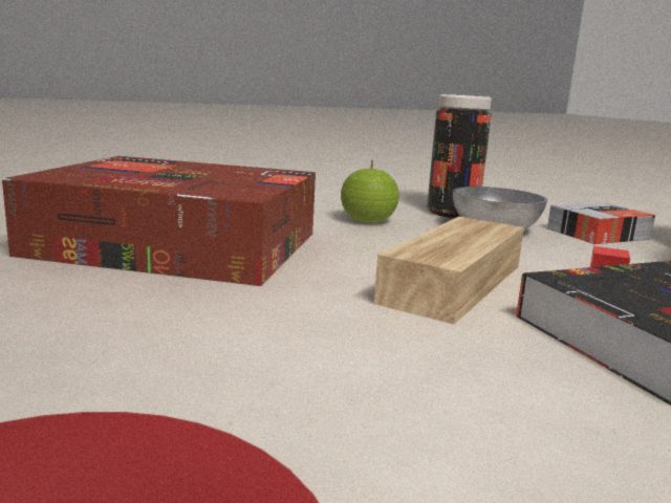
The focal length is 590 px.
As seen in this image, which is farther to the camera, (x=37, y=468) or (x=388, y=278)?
(x=388, y=278)

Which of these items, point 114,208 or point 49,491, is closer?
point 49,491

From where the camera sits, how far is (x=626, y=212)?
2.139 ft

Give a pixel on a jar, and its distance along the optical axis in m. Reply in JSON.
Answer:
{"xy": [457, 149], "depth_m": 0.682}

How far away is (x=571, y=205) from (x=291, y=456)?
0.533 meters

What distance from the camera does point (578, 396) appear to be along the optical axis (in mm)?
303

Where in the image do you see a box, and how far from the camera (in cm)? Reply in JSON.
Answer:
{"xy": [601, 222], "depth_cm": 61.4}

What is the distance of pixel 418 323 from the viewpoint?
0.386 meters

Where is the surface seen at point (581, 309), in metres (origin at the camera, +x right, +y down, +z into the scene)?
(0.147, 0.035, 0.354)

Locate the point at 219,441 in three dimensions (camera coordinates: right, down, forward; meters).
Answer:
(-0.044, 0.072, 0.224)

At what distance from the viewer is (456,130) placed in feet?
2.222

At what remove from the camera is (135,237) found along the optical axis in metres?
0.447

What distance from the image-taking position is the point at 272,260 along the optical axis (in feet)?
1.501

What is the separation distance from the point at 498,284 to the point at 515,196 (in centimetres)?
24.0

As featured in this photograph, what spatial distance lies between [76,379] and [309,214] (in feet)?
1.032

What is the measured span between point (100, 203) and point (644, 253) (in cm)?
51.1

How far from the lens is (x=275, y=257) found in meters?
0.466

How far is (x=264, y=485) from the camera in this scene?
20.3 centimetres

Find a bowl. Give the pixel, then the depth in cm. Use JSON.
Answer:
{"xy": [499, 210], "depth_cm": 60.0}

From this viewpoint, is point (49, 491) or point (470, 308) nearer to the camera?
point (49, 491)
